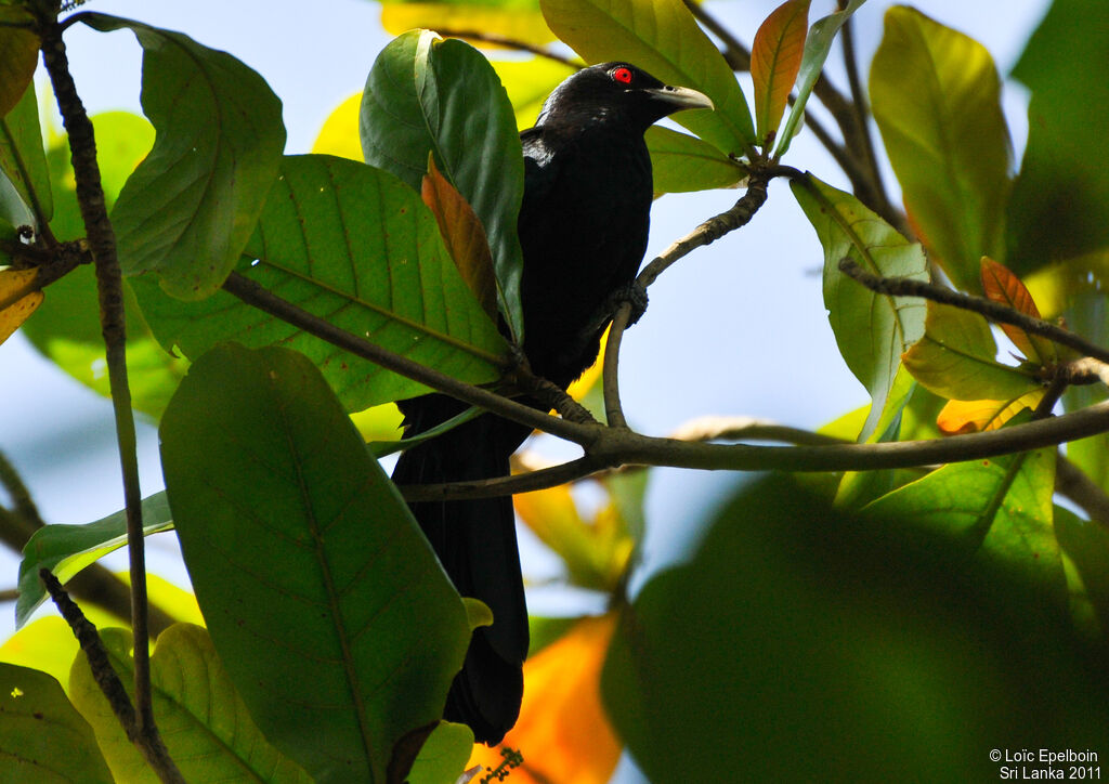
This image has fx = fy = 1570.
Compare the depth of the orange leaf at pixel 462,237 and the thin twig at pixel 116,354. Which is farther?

The farther one is the orange leaf.

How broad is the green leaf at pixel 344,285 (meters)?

Somewhere near 0.143 meters.

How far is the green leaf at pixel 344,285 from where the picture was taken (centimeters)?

It's 93.4 centimeters away.

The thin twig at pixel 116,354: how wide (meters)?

I'd put it at 0.009 meters.

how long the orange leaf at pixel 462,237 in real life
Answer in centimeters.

I'd guess 10.4 centimeters.

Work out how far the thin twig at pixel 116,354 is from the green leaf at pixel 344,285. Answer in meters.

0.205 meters

